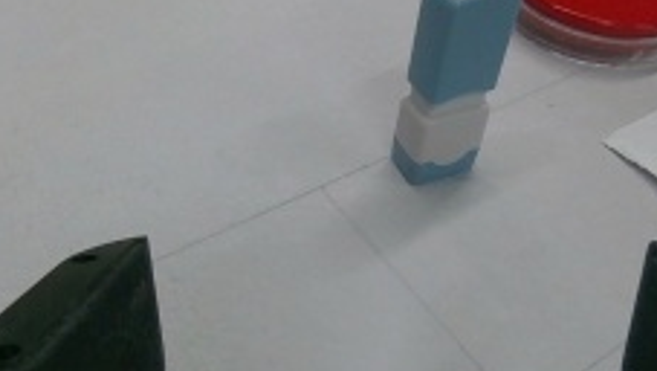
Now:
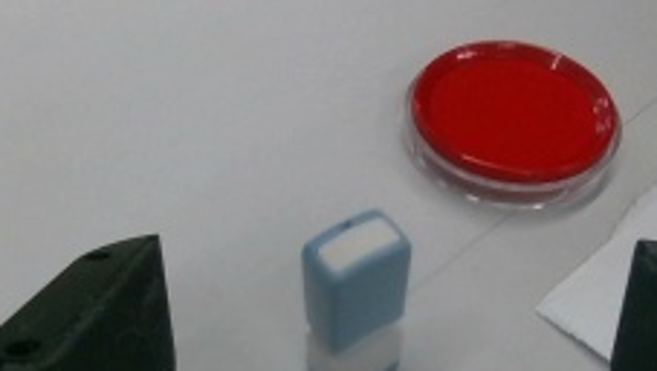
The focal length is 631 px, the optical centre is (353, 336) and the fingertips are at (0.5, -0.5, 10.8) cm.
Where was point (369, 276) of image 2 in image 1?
[484, 7]
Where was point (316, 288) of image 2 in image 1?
[433, 14]
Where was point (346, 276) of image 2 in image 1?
[464, 1]
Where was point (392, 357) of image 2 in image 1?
[473, 142]
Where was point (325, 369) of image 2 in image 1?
[414, 132]
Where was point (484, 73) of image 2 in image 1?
out of view
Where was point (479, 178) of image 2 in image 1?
[563, 26]
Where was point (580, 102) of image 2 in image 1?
out of view
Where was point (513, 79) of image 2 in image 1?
out of view
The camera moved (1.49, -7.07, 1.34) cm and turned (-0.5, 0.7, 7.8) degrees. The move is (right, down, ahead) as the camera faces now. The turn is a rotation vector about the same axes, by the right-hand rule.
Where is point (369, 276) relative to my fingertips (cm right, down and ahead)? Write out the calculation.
In image 1: (484, 7)
Lens distortion: small
Corrected for the turn = (484, 7) rotated by (0.5, -0.7, -7.8) degrees = (430, -14)
Parallax in y = -14 - 276 = -290 px
Pixels from centre = -14 - 336 = -350 px
Depth = (focal length * move down - pixels from centre * move ahead) / parallax = (631 * (-7.07) - (-350) * 1.34) / (-290) = (-4461.17 - (-469)) / (-290) = -3992.17 / (-290) = 13.8 cm
Right of the camera = (x - centre x) * depth / focal length = (369 - 353) * 13.8 / 631 = 0.3 cm
Down from the camera = (y - centre y) * depth / focal length = (276 - 336) * 13.8 / 631 = -1.3 cm
From the fingertips = (right, down, depth) - fingertips = (0.3, -1.3, 13.8) - (0.5, -0.5, 10.8) = (-0.2, -0.8, 3.0) cm
If I closed now, would that point be between the fingertips? no
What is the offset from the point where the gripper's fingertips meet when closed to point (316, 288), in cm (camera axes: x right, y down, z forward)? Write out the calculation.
In image 1: (433, 14)
Lens distortion: small
Corrected for the turn = (433, 14) rotated by (0.5, -0.7, -7.8) degrees = (381, 0)
Parallax in y = 0 - 288 = -288 px
Pixels from centre = 0 - 336 = -336 px
Depth = (focal length * move down - pixels from centre * move ahead) / parallax = (631 * (-7.07) - (-336) * 1.34) / (-288) = (-4461.17 - (-450.24)) / (-288) = -4010.93 / (-288) = 13.9 cm
Right of the camera = (x - centre x) * depth / focal length = (316 - 353) * 13.9 / 631 = -0.8 cm
Down from the camera = (y - centre y) * depth / focal length = (288 - 336) * 13.9 / 631 = -1.1 cm
From the fingertips = (right, down, depth) - fingertips = (-0.8, -1.1, 13.9) - (0.5, -0.5, 10.8) = (-1.3, -0.6, 3.1) cm
If I closed now, would that point be between the fingertips? no
